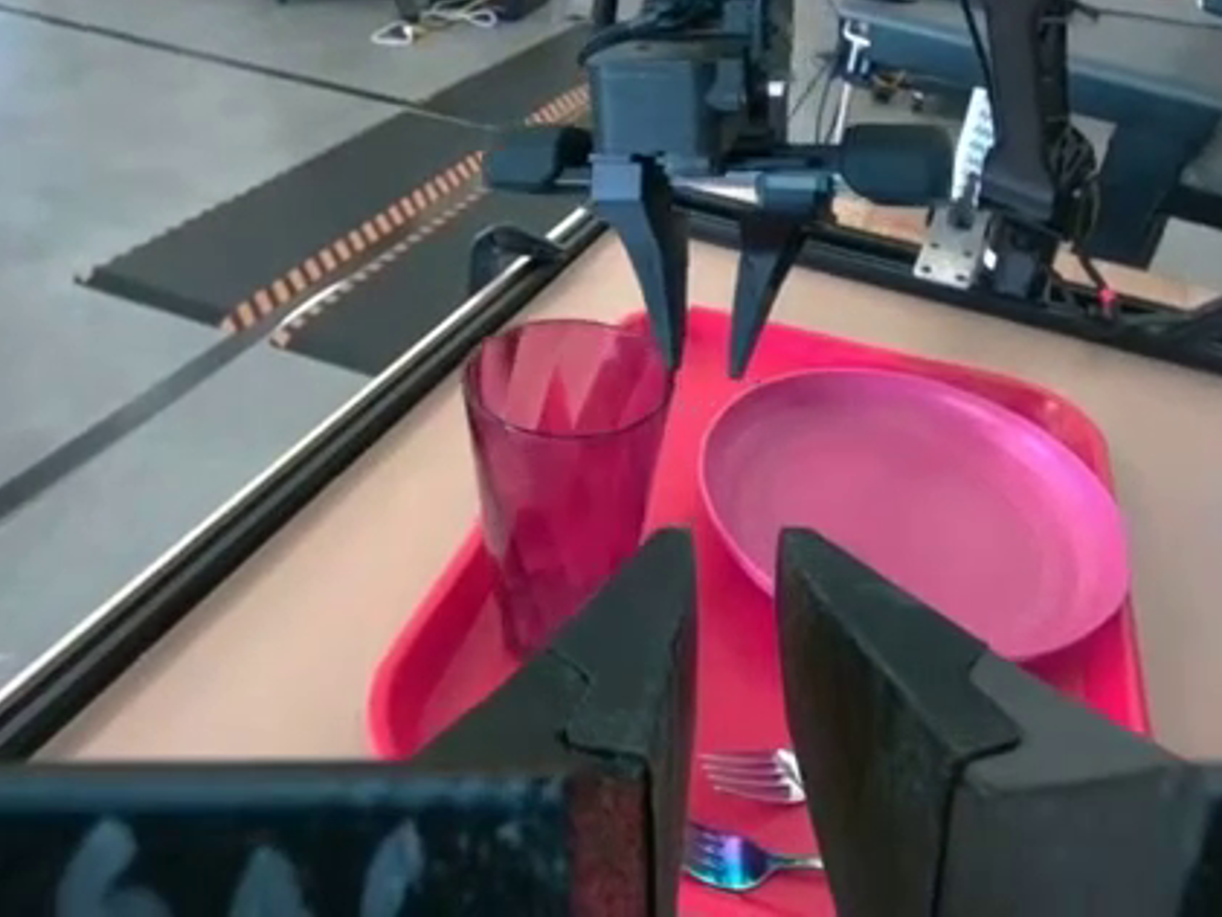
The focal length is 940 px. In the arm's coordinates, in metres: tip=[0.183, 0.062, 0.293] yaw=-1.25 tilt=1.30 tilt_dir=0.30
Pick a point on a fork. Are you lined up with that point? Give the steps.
Fork: at (732, 863)
Going straight down, the gripper lands: below the image
Error right in the image ≈ 0.050 m
Error up in the image ≈ 0.134 m
Image right, in the arm's axes = (cos(yaw), sin(yaw)) = (cos(-1.25), sin(-1.25)) = (0.315, -0.949)
Image up, in the arm's axes = (-sin(yaw), cos(yaw)) = (0.949, 0.315)
Move = error right × image right + error up × image up = 0.050 × (0.315, -0.949) + 0.134 × (0.949, 0.315) = (0.143, -0.005) m
New position = tip + move = (0.183, 0.062) + (0.143, -0.005) = (0.326, 0.057) m
Length of the move = √(0.143² + (-0.005)²) = 0.143 m
Lined up (within 0.02 m)? 0.143 ≥ 0.02, so no
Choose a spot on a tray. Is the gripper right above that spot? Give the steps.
Tray: at (448, 665)
Going straight down, the gripper lands: below the image
Error right in the image ≈ -0.089 m
Error up in the image ≈ 0.234 m
Image right, in the arm's axes = (cos(yaw), sin(yaw)) = (cos(-1.25), sin(-1.25)) = (0.315, -0.949)
Image up, in the arm's axes = (-sin(yaw), cos(yaw)) = (0.949, 0.315)
Move = error right × image right + error up × image up = -0.089 × (0.315, -0.949) + 0.234 × (0.949, 0.315) = (0.194, 0.158) m
New position = tip + move = (0.183, 0.062) + (0.194, 0.158) = (0.377, 0.220) m
Length of the move = √(0.194² + 0.158²) = 0.250 m
Lined up (within 0.02 m)? 0.250 ≥ 0.02, so no
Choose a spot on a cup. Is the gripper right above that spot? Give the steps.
Cup: at (564, 378)
Going straight down, the gripper lands: below the image
Error right in the image ≈ -0.037 m
Error up in the image ≈ 0.265 m
Image right, in the arm's axes = (cos(yaw), sin(yaw)) = (cos(-1.25), sin(-1.25)) = (0.315, -0.949)
Image up, in the arm's axes = (-sin(yaw), cos(yaw)) = (0.949, 0.315)
Move = error right × image right + error up × image up = -0.037 × (0.315, -0.949) + 0.265 × (0.949, 0.315) = (0.240, 0.119) m
New position = tip + move = (0.183, 0.062) + (0.240, 0.119) = (0.423, 0.181) m
Length of the move = √(0.240² + 0.119²) = 0.268 m
Lined up (within 0.02 m)? 0.268 ≥ 0.02, so no
